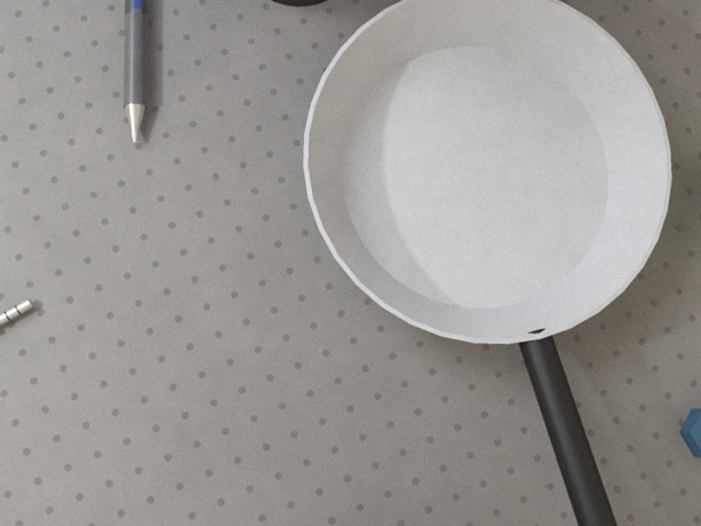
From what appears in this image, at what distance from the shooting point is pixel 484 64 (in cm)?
62.1

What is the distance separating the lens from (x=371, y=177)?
0.602 m

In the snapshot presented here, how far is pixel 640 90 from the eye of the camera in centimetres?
58.5

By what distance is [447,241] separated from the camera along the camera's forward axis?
1.963ft

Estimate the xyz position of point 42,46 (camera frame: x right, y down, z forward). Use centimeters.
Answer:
(-21.2, -14.9, 60.6)

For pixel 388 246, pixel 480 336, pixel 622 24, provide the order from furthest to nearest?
pixel 622 24, pixel 388 246, pixel 480 336

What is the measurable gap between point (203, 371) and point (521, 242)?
0.756ft

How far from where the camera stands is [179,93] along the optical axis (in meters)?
0.607

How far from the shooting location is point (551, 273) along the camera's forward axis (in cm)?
59.9

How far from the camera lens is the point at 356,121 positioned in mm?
608

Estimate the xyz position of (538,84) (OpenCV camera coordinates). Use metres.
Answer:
(0.132, -0.126, 0.621)

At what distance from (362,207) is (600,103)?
181mm

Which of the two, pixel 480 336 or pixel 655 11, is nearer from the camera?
pixel 480 336

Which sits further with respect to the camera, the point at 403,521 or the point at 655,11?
the point at 655,11

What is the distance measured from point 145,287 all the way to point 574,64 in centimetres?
33.0

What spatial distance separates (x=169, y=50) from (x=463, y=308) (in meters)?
0.269

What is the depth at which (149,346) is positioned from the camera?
1.896 feet

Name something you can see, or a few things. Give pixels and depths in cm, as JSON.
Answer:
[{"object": "pan", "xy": [492, 183], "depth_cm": 60.7}]
